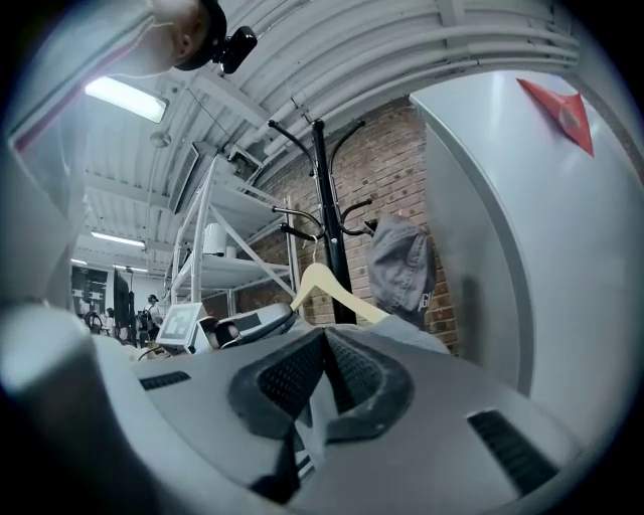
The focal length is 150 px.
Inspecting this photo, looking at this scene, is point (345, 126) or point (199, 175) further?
point (199, 175)

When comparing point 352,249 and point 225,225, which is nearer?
point 225,225

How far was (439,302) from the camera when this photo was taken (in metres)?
0.603

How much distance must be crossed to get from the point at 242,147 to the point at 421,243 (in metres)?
1.666

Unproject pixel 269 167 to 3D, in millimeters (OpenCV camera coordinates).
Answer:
(-635, -1018, 1603)

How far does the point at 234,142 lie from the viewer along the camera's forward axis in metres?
1.375

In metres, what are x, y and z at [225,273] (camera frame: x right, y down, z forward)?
(-0.612, 0.124, 0.861)

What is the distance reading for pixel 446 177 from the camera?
26.5 centimetres

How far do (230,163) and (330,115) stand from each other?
3.561 feet

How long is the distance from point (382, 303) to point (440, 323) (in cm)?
61.1

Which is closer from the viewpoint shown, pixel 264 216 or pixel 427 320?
pixel 427 320

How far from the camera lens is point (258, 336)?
179mm

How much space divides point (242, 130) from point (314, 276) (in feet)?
6.202

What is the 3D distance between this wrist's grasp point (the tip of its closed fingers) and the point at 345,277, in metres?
0.266

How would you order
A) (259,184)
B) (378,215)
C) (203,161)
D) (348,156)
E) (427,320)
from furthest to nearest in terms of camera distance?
(259,184)
(203,161)
(348,156)
(378,215)
(427,320)

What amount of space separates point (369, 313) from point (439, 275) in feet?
2.050

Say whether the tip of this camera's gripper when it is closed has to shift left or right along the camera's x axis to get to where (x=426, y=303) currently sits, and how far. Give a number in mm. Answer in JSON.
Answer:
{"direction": "right", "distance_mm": 192}

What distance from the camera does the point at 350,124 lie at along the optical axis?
107.8 cm

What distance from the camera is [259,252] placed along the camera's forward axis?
1443mm

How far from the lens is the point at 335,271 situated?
14.49 inches

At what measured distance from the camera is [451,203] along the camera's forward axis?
294 millimetres

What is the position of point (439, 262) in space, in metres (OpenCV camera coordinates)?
(0.558, 0.041, 0.625)

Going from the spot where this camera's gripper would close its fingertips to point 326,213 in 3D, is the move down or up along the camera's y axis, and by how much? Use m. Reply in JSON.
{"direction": "up", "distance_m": 0.156}

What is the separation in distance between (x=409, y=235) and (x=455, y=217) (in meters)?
0.194

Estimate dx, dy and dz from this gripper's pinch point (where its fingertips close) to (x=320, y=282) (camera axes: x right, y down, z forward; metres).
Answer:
(0.002, 0.005, 0.194)

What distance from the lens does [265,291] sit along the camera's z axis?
51.64 inches

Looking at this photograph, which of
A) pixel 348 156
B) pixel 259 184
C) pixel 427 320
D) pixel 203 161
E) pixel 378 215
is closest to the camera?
pixel 427 320
